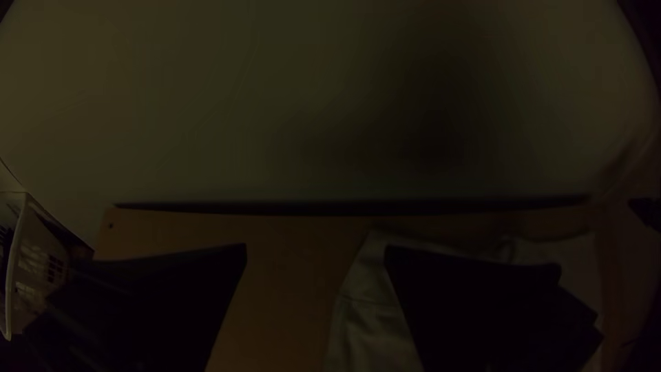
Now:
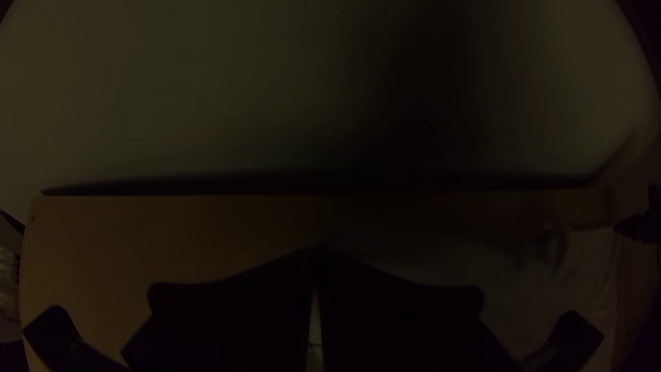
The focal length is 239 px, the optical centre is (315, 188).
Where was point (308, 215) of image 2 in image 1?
[342, 228]
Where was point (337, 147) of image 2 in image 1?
[358, 189]
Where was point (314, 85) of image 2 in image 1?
[348, 157]
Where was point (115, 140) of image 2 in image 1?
[213, 177]
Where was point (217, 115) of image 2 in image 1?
[292, 170]
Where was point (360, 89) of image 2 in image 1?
[372, 159]
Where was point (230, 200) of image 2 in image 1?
[296, 219]
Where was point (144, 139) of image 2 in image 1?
[238, 178]
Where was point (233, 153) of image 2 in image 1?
[297, 191]
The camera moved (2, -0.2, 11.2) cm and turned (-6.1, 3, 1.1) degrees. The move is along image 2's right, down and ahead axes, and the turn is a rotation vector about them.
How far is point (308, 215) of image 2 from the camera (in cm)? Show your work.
In image 1: (342, 228)
Lens distortion: small
With the camera's turn undone = (342, 228) rotated by (6.1, -3, -1.1) degrees = (330, 202)
Disparity in x = 330 - 308 = 22 px
Pixels from centre = 330 - 315 = 15 px
Depth = (focal length · move right - pixels from centre · move ahead) / disparity = (239 · 2 - 15 · 11.2) / 22 = (478 - 168) / 22 = 310 / 22 = 14.1 cm
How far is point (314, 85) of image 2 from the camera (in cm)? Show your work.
In image 1: (348, 157)
Lens distortion: too large to triangulate
Estimated depth ≈ 11.7 cm
